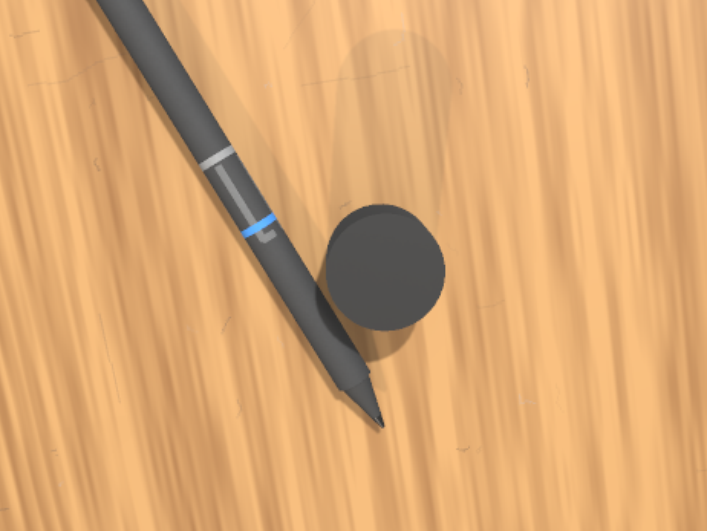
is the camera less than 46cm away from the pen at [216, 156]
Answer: yep
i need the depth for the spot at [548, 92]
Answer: 23cm
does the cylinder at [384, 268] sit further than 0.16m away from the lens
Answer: yep
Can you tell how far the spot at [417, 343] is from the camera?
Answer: 24cm
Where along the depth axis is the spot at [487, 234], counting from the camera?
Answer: 23cm
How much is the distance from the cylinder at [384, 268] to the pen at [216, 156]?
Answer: 5cm
